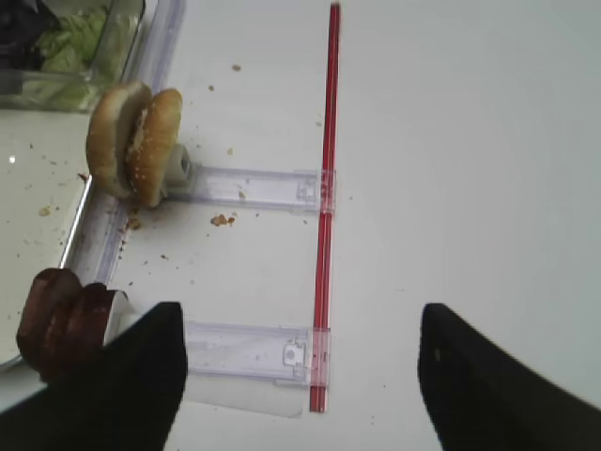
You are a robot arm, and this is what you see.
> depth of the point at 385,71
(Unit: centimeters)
45.2
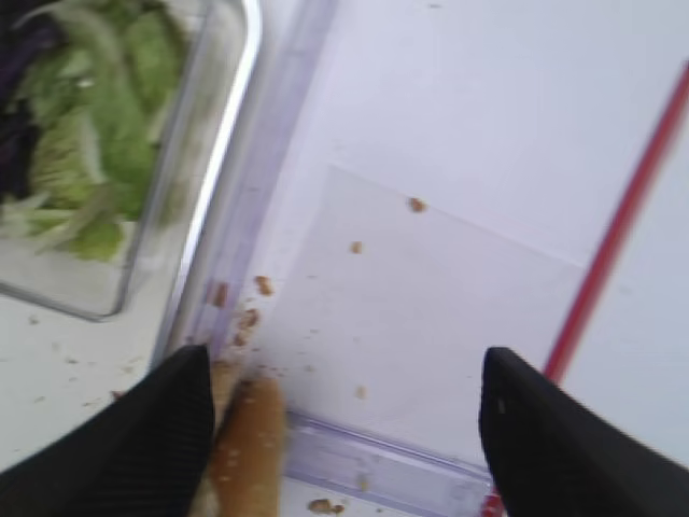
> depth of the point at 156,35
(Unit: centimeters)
22.2
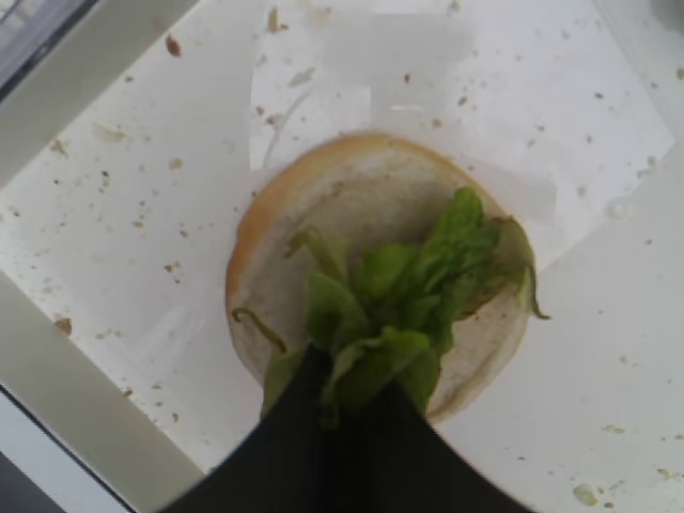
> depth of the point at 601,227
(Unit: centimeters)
15.3
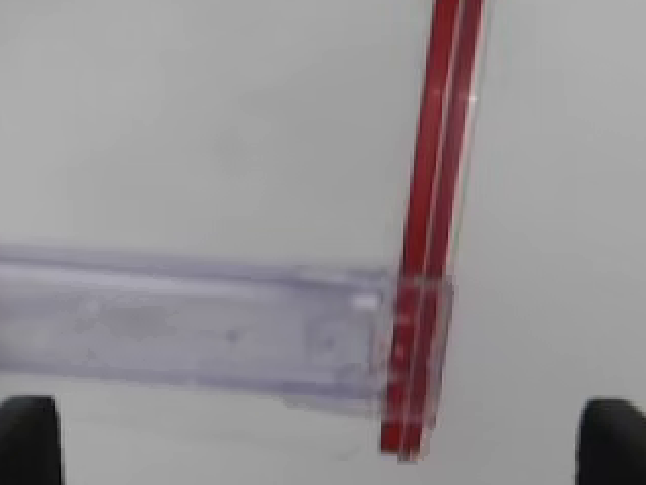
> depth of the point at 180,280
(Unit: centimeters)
23.3
